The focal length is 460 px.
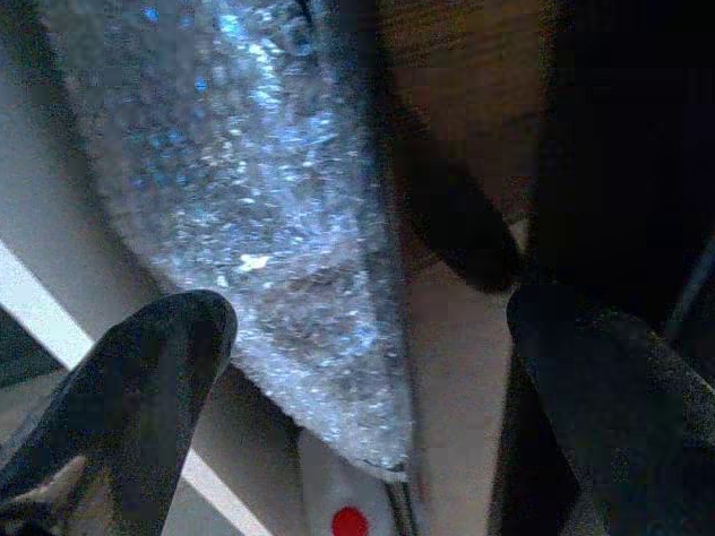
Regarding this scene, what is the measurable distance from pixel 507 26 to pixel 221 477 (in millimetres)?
316

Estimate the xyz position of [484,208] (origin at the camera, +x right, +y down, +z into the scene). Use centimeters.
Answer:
(2.5, -1.2, 8.8)

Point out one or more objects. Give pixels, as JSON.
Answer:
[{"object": "bubble wrap", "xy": [257, 165]}]

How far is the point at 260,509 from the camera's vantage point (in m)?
0.357

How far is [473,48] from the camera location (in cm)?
6.6

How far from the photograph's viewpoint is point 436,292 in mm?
100

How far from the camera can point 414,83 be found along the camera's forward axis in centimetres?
6.9

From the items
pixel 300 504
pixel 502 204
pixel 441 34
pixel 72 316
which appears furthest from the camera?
pixel 300 504

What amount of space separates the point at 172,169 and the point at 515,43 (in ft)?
0.423

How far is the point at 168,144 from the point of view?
6.11 inches

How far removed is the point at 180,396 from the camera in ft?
0.247

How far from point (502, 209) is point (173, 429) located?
70 millimetres

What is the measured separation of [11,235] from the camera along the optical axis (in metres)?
0.155

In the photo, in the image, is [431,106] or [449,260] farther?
[449,260]

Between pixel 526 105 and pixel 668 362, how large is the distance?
0.144 feet

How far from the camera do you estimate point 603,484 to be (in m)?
0.069

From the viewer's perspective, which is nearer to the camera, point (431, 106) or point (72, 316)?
point (431, 106)

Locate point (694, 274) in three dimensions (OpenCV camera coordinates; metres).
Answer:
(0.063, 0.001, 0.085)
